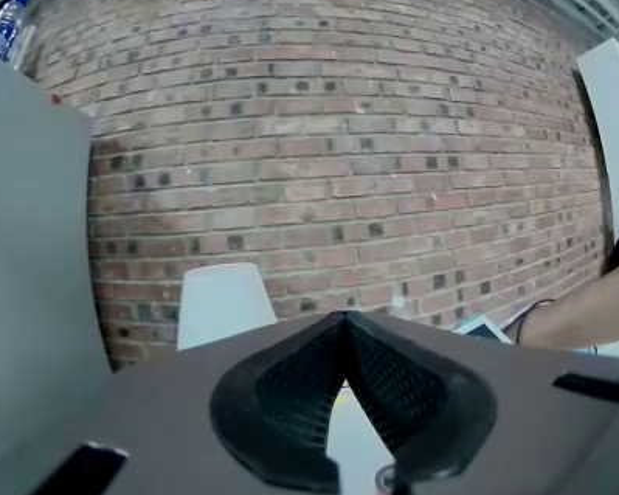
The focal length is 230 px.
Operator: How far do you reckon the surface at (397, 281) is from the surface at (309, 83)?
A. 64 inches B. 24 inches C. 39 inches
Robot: B
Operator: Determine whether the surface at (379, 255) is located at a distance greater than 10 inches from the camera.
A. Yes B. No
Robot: A
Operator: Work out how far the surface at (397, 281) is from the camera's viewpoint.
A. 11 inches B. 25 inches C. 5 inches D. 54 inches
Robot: B
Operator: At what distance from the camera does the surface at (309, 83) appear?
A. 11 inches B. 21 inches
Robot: B
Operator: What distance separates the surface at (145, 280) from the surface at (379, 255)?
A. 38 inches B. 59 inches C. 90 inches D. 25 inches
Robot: D
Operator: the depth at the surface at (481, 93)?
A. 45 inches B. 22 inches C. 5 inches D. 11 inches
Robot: B
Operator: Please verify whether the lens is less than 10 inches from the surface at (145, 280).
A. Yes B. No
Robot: B
